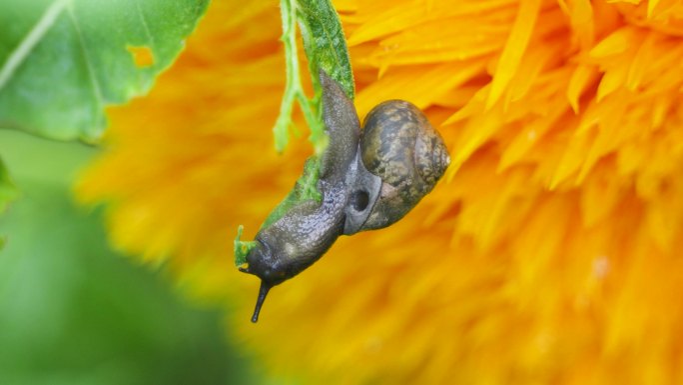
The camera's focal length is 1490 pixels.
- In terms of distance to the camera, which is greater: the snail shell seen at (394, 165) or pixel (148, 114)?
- Pixel (148, 114)
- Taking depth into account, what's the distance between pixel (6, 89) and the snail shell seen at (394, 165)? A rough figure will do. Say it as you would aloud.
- Five centimetres
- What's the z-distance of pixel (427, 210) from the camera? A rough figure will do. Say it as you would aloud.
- Twenty-two centimetres
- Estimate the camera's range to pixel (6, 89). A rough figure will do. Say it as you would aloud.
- Sixteen centimetres
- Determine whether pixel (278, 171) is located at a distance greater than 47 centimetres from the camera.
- No
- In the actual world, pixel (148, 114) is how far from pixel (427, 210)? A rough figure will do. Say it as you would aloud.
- Five centimetres
